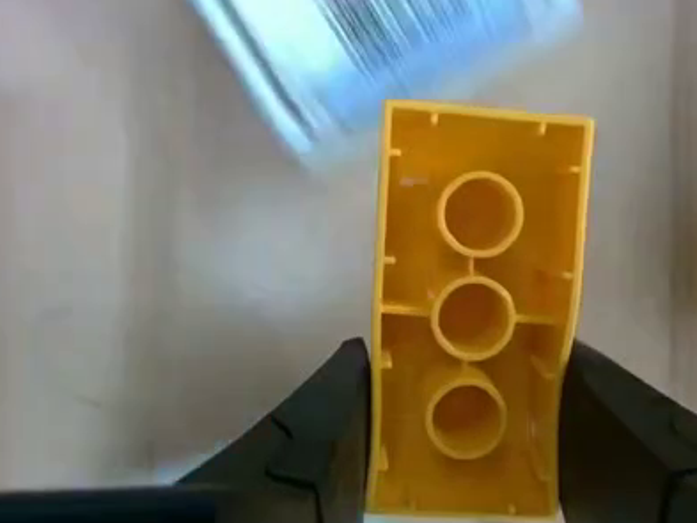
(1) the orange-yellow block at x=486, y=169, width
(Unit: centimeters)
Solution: 3.0 centimeters
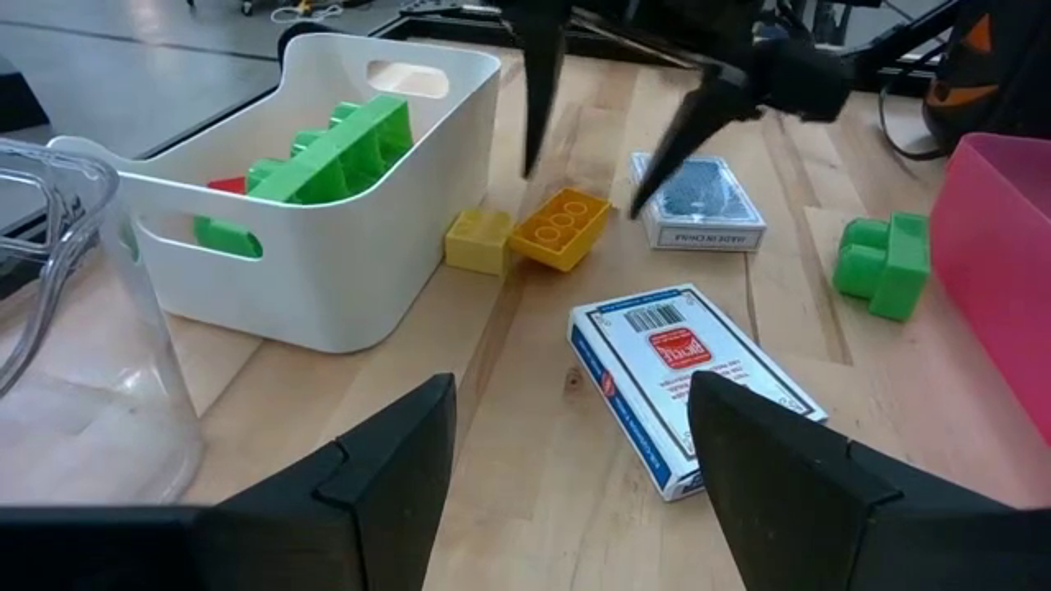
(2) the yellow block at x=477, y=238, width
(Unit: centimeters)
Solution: 3.2 centimeters
